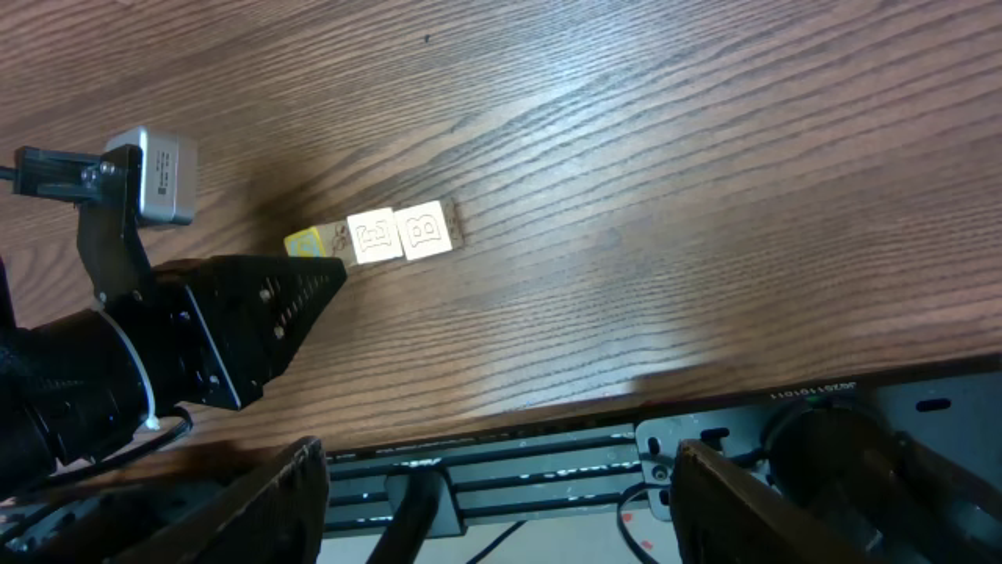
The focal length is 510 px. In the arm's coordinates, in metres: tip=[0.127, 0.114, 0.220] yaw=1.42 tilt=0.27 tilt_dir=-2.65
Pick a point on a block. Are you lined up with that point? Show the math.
Block: at (370, 226)
Where the gripper would land: (558, 258)
Error right in the picture: about -0.112 m
Error up in the picture: about 0.020 m
Picture right, in the arm's axes = (cos(yaw), sin(yaw)) = (cos(1.42), sin(1.42)) = (0.150, 0.989)
Picture up, in the arm's axes = (-sin(yaw), cos(yaw)) = (-0.989, 0.150)
Move = error right * picture right + error up * picture up = -0.112 * (0.150, 0.989) + 0.020 * (-0.989, 0.150) = (-0.037, -0.108) m
Target = tip + move = (0.127, 0.114) + (-0.037, -0.108) = (0.090, 0.006) m
Length of the move = sqrt((-0.037)^2 + (-0.108)^2) = 0.114 m
Lined up (within 0.02 m)? 0.114 >= 0.02, so no
